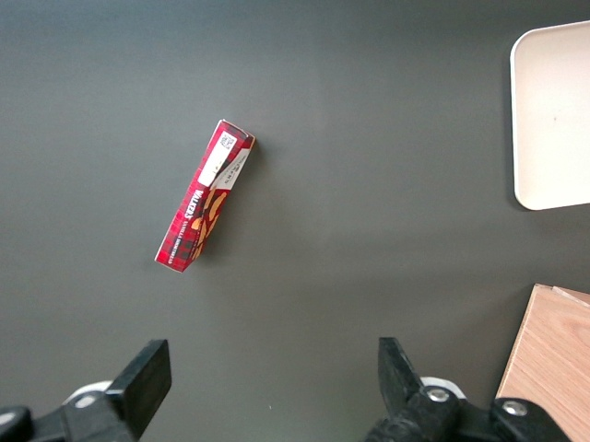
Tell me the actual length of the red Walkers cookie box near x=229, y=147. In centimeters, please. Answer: 21.0
